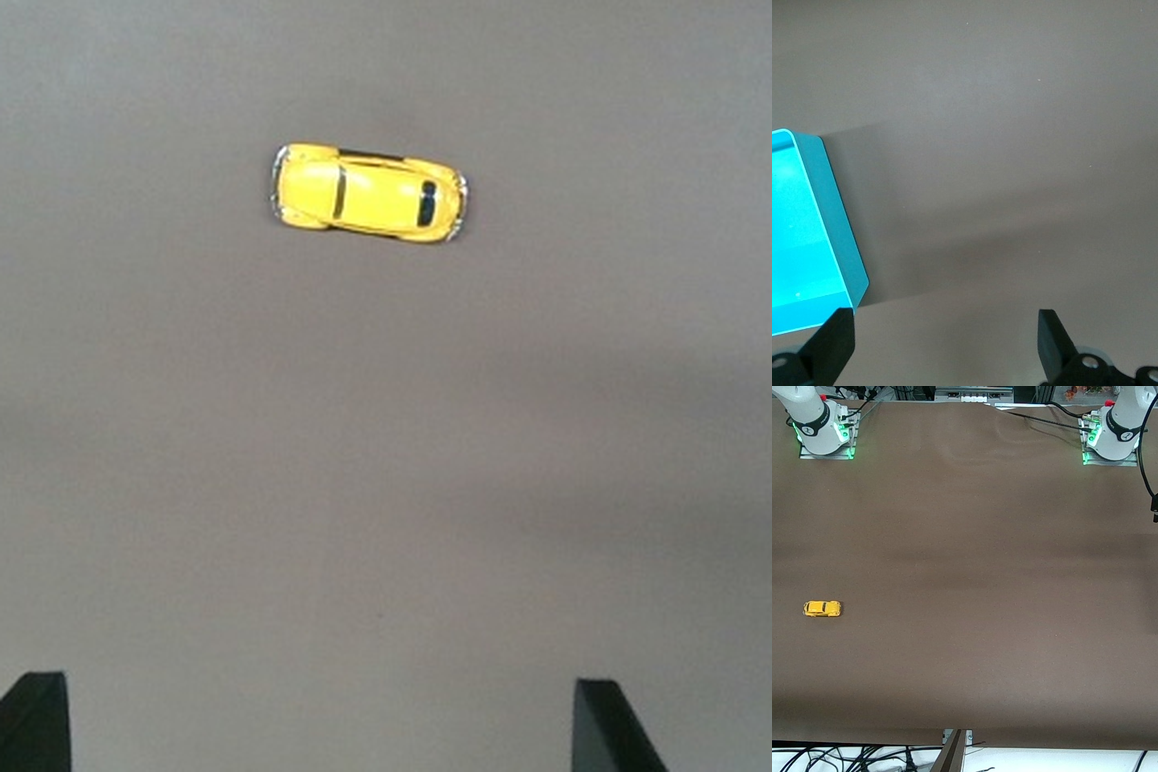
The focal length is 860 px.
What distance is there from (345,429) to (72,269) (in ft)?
0.645

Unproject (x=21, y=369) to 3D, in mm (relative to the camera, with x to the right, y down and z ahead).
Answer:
(-233, -11, 546)

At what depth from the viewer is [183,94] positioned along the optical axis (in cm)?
50.1

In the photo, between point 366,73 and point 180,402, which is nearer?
point 366,73

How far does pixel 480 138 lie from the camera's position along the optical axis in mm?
506

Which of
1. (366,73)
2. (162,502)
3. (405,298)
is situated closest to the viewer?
(366,73)

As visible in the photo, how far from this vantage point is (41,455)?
0.561 m

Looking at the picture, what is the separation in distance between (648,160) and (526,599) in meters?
0.294

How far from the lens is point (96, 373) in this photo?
0.546 m

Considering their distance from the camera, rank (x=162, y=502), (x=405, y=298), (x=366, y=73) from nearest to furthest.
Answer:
(x=366, y=73), (x=405, y=298), (x=162, y=502)

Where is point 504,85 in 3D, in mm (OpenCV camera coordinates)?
(69, -175, 498)

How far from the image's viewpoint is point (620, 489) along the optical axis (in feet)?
1.836

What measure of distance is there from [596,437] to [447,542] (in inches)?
4.69

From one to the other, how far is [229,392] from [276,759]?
0.277 meters

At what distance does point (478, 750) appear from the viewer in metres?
0.613

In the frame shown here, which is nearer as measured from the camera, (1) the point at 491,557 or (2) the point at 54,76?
(2) the point at 54,76

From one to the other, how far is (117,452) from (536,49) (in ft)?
1.177

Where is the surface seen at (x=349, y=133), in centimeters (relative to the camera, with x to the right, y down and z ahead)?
(-2.2, -14.9, 50.7)

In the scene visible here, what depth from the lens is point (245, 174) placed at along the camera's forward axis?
51.4cm

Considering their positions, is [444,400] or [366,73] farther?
[444,400]

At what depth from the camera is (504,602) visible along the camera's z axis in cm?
58.2

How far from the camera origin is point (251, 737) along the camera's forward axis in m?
0.614
